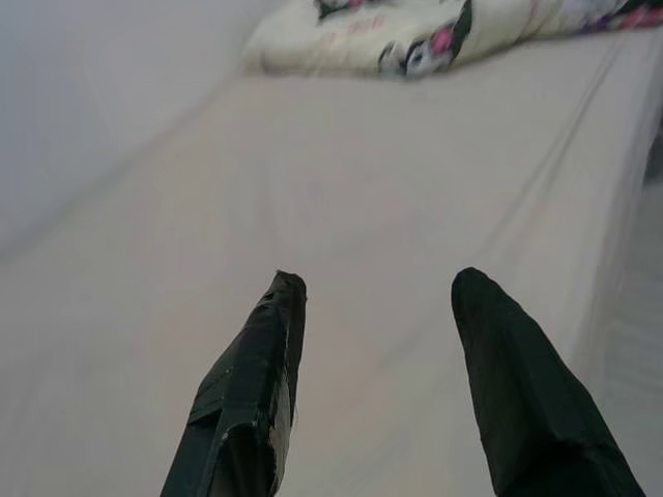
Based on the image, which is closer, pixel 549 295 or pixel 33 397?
pixel 549 295

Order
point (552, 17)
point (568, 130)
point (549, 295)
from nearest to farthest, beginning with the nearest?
point (549, 295) → point (568, 130) → point (552, 17)

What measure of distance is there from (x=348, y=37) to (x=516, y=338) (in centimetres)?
90.1

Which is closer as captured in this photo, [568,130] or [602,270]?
[602,270]

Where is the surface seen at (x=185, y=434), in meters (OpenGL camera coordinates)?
(-0.023, -0.029, -0.066)

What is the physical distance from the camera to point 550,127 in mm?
612

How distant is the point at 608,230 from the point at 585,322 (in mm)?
132

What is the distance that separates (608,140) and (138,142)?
2.736ft

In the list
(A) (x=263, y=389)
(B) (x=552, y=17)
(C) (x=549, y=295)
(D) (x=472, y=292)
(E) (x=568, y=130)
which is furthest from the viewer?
(B) (x=552, y=17)

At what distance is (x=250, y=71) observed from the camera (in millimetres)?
1010

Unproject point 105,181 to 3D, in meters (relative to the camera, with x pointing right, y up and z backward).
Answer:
(-0.451, 0.128, -0.830)

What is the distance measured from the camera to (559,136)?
1.956 feet

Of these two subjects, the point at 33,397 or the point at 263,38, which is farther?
the point at 263,38

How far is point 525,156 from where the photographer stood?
0.58m

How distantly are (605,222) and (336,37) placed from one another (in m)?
0.64

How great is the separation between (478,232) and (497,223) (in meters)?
0.03

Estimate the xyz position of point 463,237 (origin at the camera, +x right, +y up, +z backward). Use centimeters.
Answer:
(15.4, 1.1, -50.9)

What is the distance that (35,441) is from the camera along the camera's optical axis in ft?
1.53

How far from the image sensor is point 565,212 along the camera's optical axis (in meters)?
0.50

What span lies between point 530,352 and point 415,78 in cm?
80.9

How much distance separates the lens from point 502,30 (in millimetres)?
754

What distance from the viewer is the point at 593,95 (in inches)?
25.40

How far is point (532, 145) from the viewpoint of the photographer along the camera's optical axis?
59.5 cm
